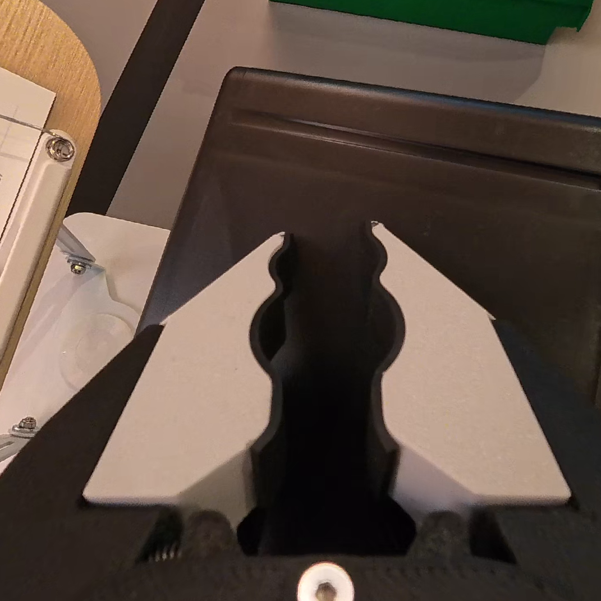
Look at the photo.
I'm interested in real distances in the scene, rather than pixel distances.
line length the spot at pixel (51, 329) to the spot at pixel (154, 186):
14.8 cm.
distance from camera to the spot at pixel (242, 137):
16.7 cm.
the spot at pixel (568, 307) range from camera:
13.7 cm.
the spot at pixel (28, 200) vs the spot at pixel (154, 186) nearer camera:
The spot at pixel (28, 200).
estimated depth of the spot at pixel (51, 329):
39.2 cm.
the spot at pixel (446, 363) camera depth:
8.3 cm.
